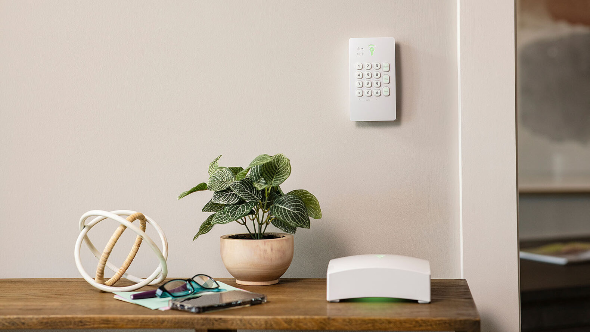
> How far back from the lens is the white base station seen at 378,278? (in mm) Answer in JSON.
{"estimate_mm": 794}
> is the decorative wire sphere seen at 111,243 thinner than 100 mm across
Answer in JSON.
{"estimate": false}
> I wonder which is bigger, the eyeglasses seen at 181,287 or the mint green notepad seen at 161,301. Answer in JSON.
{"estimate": "mint green notepad"}
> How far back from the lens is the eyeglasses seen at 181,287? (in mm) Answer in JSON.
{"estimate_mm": 835}
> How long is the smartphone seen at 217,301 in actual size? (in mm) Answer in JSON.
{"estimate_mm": 145}
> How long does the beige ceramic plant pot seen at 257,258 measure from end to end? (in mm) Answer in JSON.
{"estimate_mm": 124}
